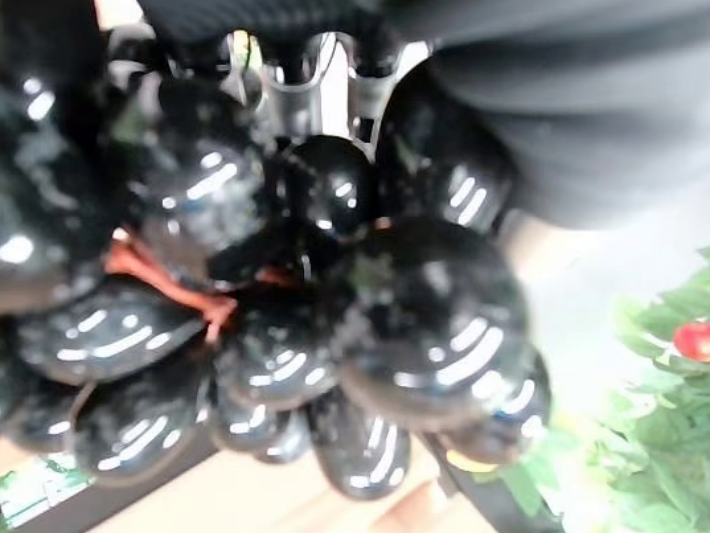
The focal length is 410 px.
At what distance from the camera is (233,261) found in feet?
0.212

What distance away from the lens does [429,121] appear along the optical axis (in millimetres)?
65

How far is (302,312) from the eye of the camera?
0.068m

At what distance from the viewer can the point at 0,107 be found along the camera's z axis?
0.051 meters

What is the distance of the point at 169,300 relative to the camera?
68 millimetres

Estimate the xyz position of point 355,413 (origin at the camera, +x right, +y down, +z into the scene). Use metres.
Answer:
(0.000, 0.027, 0.073)

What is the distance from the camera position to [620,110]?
0.145 ft

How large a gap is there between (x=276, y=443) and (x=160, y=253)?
42 mm

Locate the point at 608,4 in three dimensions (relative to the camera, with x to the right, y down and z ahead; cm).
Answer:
(2.1, -2.1, 3.6)

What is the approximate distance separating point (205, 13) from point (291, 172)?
25mm

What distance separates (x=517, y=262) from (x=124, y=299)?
66 millimetres

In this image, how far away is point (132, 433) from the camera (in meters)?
0.066

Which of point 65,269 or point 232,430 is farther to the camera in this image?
point 232,430

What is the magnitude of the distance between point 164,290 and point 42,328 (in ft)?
0.057

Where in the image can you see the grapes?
(251,295)

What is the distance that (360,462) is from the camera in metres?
0.075

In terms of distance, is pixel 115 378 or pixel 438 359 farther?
pixel 115 378
